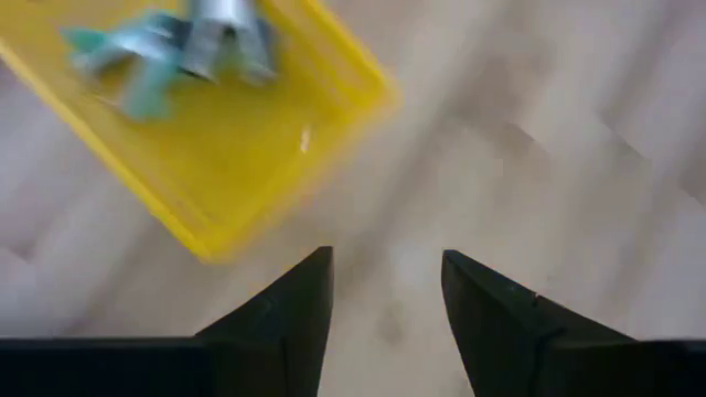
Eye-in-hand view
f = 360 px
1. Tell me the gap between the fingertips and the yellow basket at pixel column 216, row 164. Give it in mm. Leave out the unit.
142
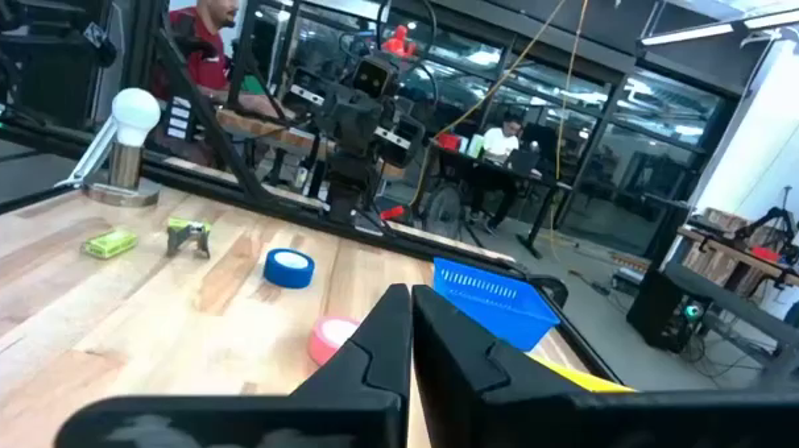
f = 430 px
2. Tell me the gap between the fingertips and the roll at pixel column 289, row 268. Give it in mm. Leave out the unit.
420
